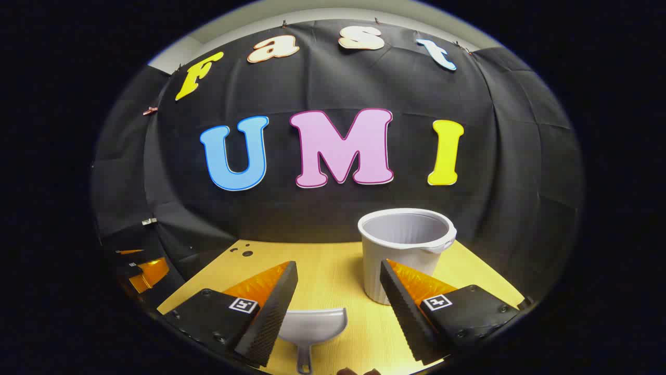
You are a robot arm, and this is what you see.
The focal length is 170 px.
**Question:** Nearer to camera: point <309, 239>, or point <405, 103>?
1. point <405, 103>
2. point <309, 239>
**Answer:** 1

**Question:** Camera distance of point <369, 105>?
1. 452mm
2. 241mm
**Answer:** 1

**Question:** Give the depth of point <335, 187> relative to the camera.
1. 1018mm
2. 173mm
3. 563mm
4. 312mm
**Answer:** 3

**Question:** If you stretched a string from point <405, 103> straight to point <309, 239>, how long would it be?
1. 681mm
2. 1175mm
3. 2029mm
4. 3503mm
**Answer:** 1

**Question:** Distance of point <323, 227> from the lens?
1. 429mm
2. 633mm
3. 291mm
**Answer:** 2

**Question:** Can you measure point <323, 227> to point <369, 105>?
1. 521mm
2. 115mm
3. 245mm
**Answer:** 1

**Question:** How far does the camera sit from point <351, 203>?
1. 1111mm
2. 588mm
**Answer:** 2

